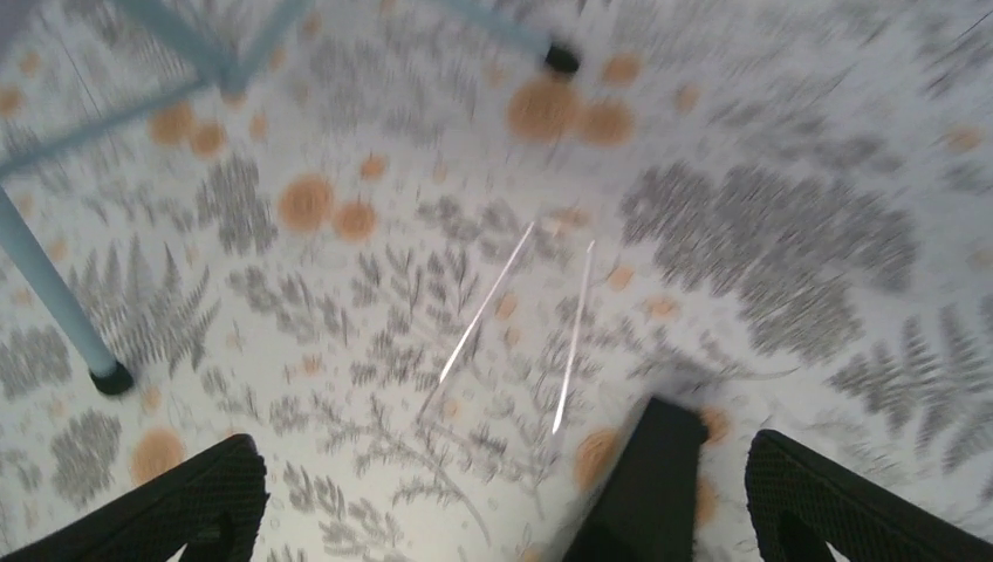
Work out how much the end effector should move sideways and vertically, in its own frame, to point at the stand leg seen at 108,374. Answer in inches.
left: 10.2, down: 4.6
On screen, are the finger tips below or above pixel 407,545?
above
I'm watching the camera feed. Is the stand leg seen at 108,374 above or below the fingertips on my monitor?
above
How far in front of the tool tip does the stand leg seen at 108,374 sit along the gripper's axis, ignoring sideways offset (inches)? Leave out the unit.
7.4
